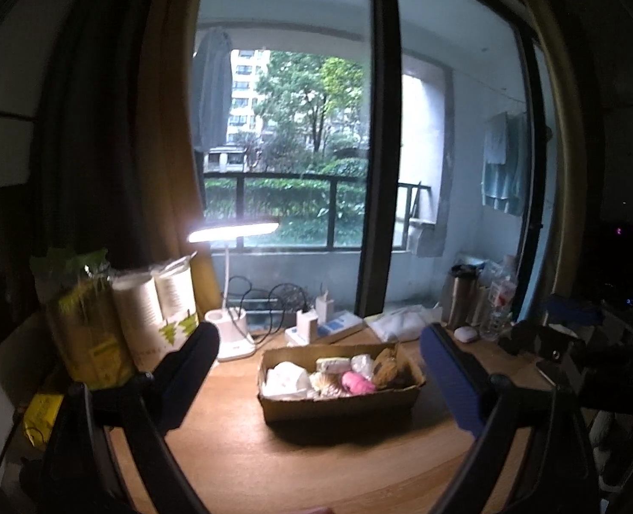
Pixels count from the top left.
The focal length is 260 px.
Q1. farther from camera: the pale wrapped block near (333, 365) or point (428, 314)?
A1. Point (428, 314) is further.

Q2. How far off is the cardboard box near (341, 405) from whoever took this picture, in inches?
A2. Roughly 13.6 in from the viewpoint.

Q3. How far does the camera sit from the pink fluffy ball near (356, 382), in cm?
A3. The camera is 37.1 cm from the pink fluffy ball near (356, 382).

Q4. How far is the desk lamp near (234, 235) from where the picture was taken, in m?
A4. The desk lamp near (234, 235) sits about 0.399 m away.

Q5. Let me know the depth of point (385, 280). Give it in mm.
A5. 752 mm.

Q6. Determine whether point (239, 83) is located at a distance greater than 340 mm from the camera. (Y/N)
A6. Y

